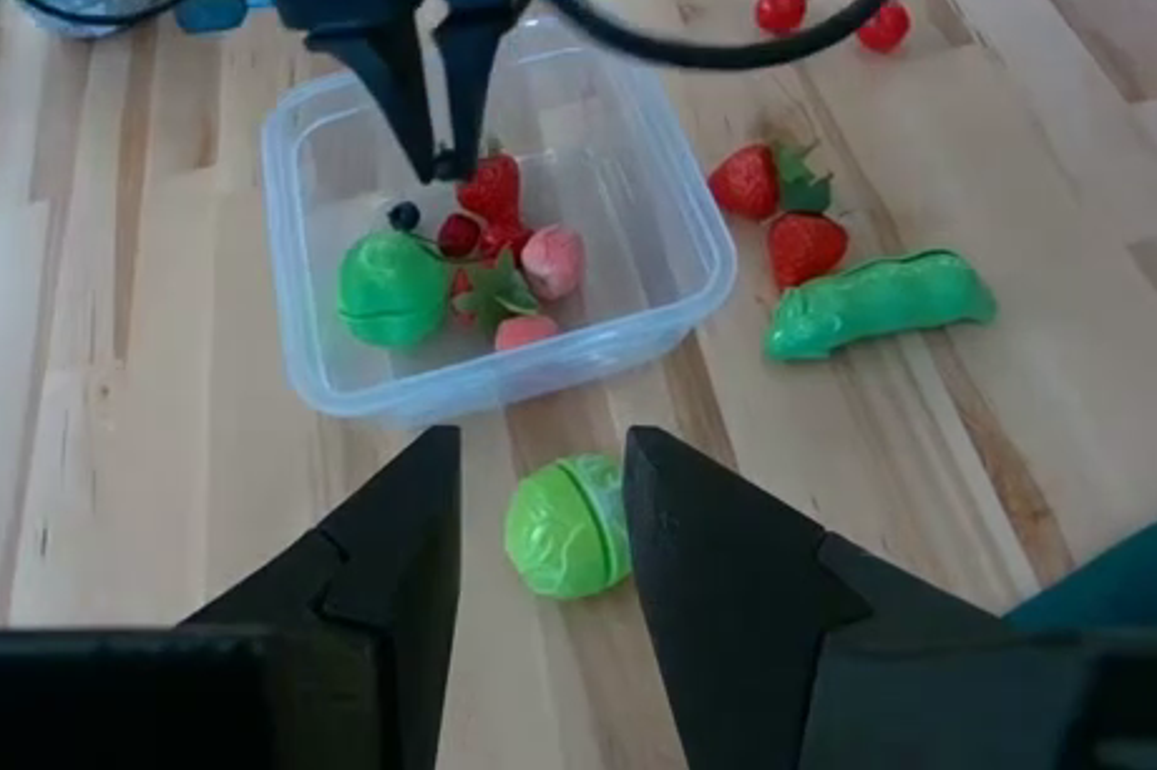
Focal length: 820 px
Which direction of camera yaw, left or right, would take the long green vegetable at pixel column 876, row 305 farther from the middle of the image? left
If the robot turns its camera a little to the left, does the long green vegetable at pixel column 876, row 305 move toward the middle of the view? no
